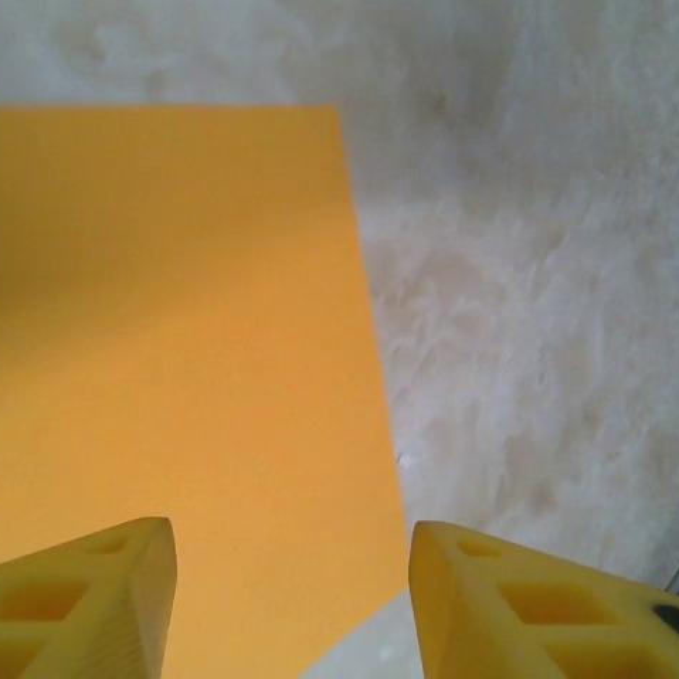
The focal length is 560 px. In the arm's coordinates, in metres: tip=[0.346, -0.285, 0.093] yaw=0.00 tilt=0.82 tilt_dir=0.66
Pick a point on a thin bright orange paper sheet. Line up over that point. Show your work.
Thin bright orange paper sheet: at (109, 321)
Going straight down, the gripper lands at: (109, 470)
Gap right in the picture ≈ -0.001 m
Gap up in the picture ≈ 0.041 m
Picture right, in the arm's axes = (cos(yaw), sin(yaw)) = (cos(0.00), sin(0.00)) = (1.000, 0.000)
Picture up, in the arm's axes = (-sin(yaw), cos(yaw)) = (0.000, 1.000)
Move = gap right · picture right + gap up · picture up = -0.001 · (1.000, 0.000) + 0.041 · (0.000, 1.000) = (-0.001, 0.041) m
New position = tip + move = (0.346, -0.285) + (-0.001, 0.041) = (0.345, -0.244) m
Distance to move = √((-0.001)² + 0.041²) = 0.041 m
Already lined up (within 0.02 m)? 0.041 ≥ 0.02, so no
